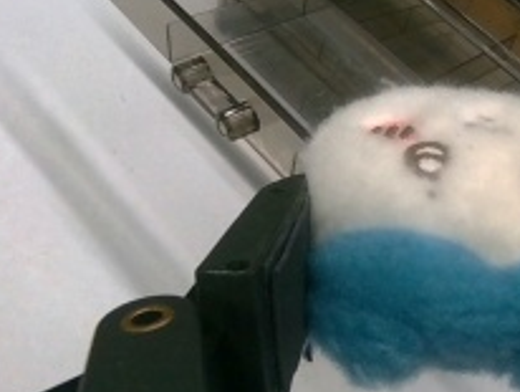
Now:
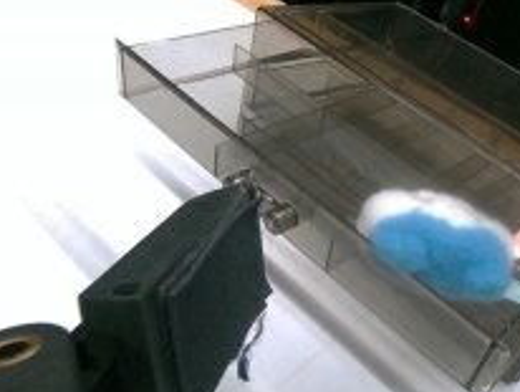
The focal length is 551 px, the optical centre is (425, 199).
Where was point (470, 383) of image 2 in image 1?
hidden
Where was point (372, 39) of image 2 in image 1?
out of view
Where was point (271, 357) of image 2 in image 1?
hidden
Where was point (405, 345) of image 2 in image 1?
hidden
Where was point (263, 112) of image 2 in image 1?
out of view
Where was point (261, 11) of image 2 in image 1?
out of view
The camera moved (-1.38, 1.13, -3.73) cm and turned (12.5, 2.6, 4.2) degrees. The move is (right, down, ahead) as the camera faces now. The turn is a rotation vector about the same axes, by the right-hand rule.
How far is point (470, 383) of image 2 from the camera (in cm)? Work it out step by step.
Match in image 1: hidden, so can't triangulate
Estimated depth ≈ 19.5 cm
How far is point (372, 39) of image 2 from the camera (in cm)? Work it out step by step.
Match in image 1: out of view, so can't triangulate
Estimated depth ≈ 39.1 cm
